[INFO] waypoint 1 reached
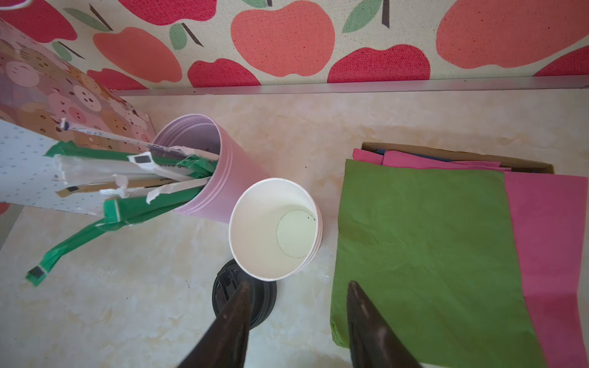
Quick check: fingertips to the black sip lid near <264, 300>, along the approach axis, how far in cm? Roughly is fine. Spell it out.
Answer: Twelve centimetres.
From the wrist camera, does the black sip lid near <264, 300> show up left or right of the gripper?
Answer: Left.
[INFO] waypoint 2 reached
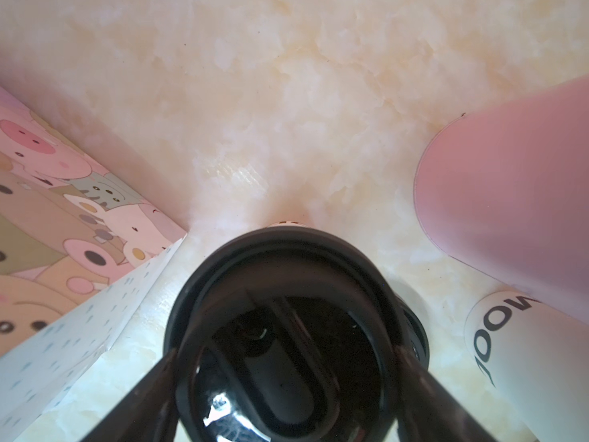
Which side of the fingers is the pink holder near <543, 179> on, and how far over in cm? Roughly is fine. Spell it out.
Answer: Right: ten centimetres.
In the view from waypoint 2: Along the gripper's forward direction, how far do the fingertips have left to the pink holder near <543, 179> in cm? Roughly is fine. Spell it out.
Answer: Three centimetres.
